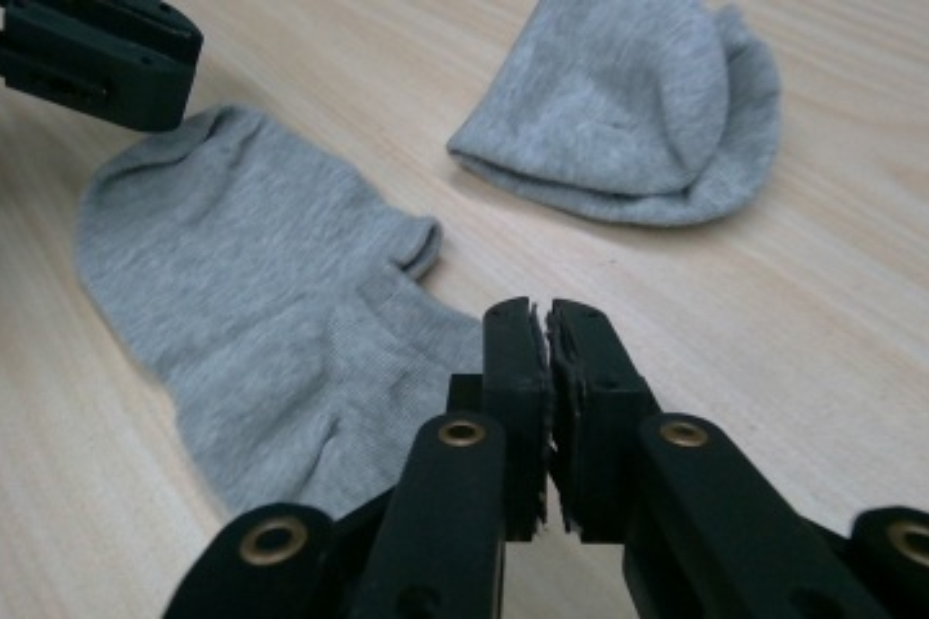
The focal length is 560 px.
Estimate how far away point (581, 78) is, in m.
0.17
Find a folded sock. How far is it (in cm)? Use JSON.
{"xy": [630, 109], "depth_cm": 16.4}
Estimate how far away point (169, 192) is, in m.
0.17
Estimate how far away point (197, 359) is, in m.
0.14
